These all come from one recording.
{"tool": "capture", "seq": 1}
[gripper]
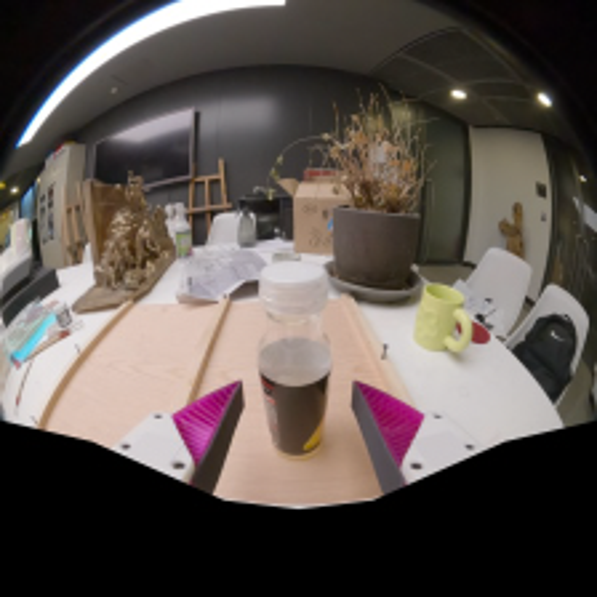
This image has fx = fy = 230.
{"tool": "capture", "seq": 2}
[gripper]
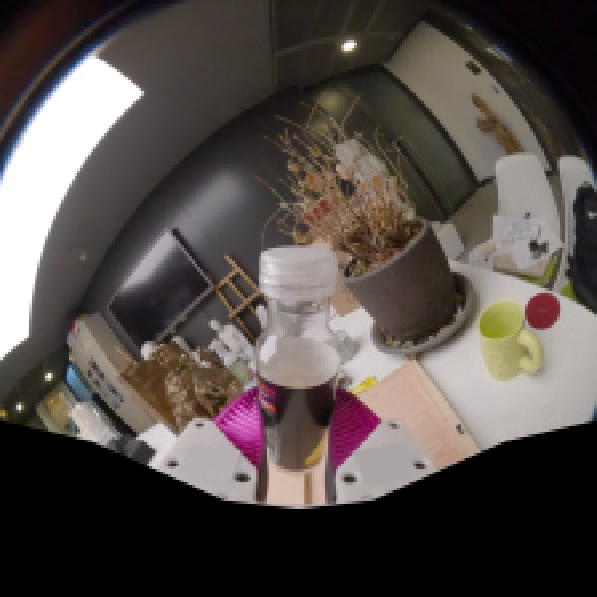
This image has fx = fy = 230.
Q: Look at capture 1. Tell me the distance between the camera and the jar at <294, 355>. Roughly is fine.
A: 6 in
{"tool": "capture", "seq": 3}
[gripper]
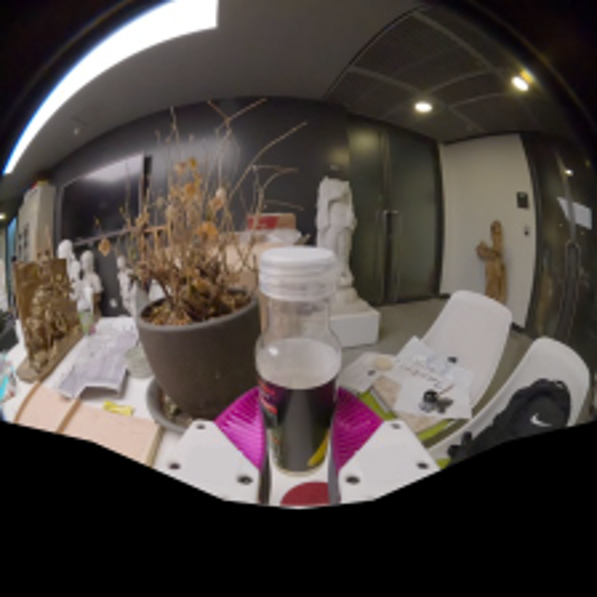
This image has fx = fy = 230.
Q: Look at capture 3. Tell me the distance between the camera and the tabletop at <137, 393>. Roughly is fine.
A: 16 in
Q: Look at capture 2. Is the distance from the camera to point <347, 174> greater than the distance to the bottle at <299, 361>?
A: yes
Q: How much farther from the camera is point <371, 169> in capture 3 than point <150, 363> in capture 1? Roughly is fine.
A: 89 in
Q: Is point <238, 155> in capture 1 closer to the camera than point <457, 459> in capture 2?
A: no
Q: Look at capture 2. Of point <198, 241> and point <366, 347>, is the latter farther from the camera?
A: no
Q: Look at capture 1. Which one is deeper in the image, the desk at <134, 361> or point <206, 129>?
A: point <206, 129>
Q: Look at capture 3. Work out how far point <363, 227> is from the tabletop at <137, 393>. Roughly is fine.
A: 114 in
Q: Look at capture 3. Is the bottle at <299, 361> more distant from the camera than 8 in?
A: no
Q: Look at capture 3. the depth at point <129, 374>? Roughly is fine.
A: 18 in
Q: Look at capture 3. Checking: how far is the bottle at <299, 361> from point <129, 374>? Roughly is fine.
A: 24 in
